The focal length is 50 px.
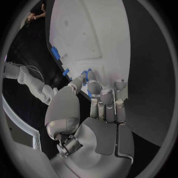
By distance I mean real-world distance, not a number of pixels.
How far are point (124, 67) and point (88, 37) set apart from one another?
7.4cm

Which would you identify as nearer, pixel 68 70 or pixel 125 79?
pixel 125 79

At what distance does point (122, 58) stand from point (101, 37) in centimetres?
4.3

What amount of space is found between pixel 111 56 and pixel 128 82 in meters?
0.06

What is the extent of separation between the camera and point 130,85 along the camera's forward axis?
0.294 ft

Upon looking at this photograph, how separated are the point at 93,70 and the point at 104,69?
36mm

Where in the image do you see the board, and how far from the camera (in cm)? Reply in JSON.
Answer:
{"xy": [97, 33], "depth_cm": 6.4}

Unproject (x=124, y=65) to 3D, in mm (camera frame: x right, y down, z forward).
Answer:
(58, -32, 71)

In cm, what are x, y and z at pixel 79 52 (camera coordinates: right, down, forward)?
(-2.4, -7.3, 11.1)

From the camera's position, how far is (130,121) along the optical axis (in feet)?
0.60

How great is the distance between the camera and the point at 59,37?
11.9 centimetres

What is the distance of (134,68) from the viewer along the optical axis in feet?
0.21

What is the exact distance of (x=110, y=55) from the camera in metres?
0.08

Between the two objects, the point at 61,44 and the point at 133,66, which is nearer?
the point at 133,66

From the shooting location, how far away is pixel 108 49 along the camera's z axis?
0.07 m

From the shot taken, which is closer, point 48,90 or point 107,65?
point 107,65

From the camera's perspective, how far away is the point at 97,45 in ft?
0.24

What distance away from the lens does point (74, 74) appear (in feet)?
0.83
